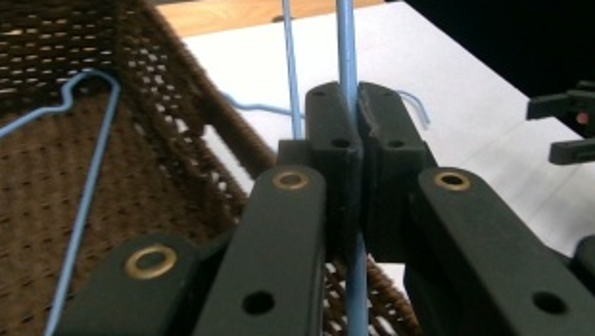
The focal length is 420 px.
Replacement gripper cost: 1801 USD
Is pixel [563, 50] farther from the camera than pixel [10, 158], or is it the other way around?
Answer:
Pixel [563, 50]
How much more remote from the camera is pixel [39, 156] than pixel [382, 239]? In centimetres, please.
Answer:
23.4 cm
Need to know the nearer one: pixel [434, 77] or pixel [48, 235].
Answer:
Pixel [48, 235]
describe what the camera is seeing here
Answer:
A black gripper is holding a light blue rod-like piece beside a brown woven basket, with a white surface behind it.
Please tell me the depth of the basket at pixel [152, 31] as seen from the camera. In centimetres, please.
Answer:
30.5 cm
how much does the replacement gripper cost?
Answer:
1801 USD
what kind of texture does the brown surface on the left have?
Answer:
It has a woven texture with small gaps showing through.
